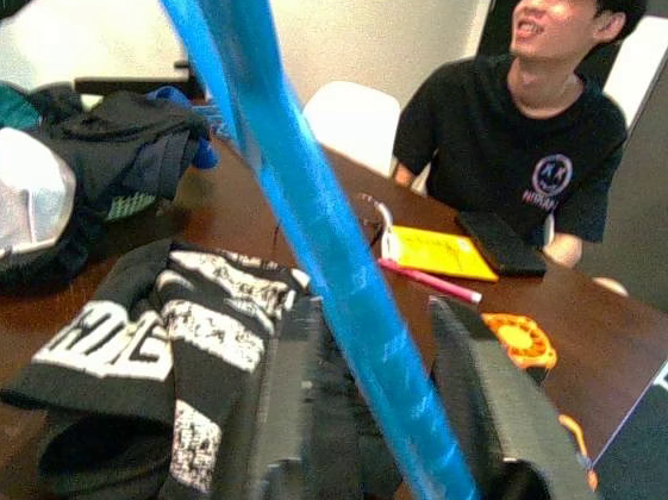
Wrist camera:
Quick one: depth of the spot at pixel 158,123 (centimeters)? 59.7 cm.
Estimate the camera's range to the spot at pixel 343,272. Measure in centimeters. 7.2 cm.
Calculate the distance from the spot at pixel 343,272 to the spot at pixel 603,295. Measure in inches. 27.5 in.
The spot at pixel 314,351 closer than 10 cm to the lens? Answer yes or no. Yes.
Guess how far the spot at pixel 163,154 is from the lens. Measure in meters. 0.562 m.
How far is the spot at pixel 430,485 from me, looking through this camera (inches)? 3.0 in.
